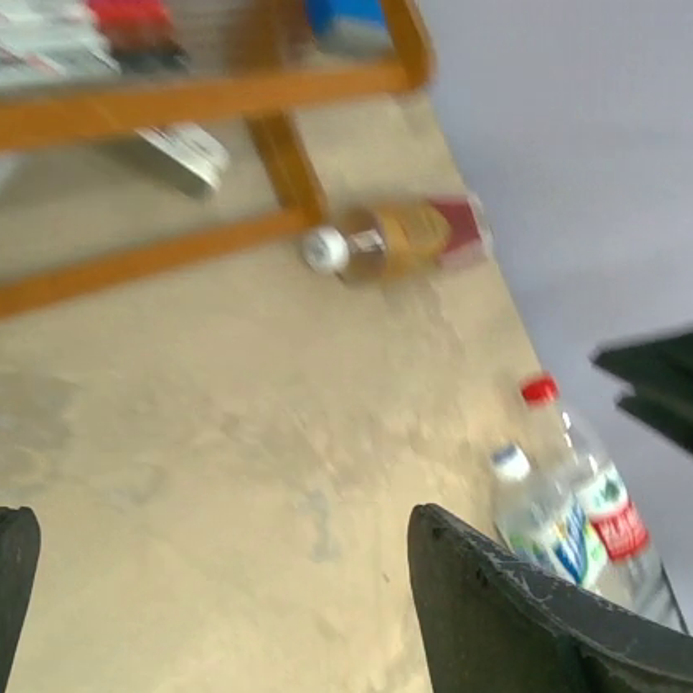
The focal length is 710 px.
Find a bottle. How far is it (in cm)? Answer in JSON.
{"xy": [398, 238], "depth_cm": 56.4}
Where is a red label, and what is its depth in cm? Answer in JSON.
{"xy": [617, 527], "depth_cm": 66.2}
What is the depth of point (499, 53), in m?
0.684
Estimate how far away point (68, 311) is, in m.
0.465
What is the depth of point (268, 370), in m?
0.546
